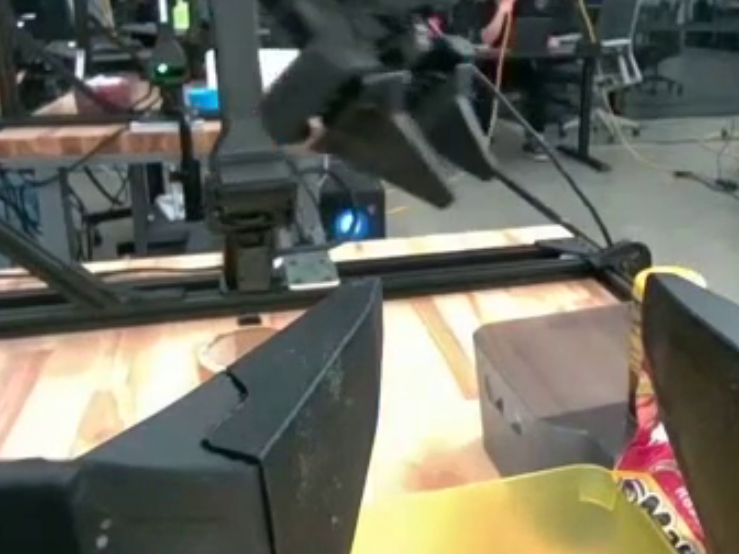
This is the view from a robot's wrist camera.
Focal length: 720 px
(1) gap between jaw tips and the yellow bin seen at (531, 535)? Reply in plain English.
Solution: Around 311 mm to the yellow bin seen at (531, 535).
